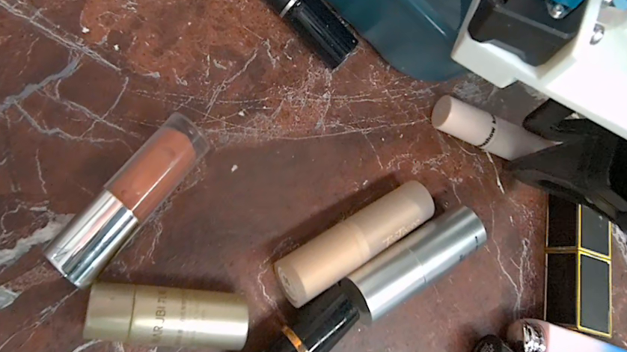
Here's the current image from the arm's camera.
Operator: what's the camera-frame offset from the gold lipstick located at (166,315) to the pale lipstick located at (484,124) (left/right, up/down, forward/back)? Report lengths in meters.
Robot: right by 0.157m, up by 0.067m, forward by 0.077m
Operator: Vertically in the frame, which direction is the black lipstick located at (297,1) from the pale lipstick located at (484,124): down or up?
Robot: up
Operator: Is the black lipstick located at (297,1) found to the left or right of the pale lipstick located at (484,124) in this wrist-cam image?
Robot: left
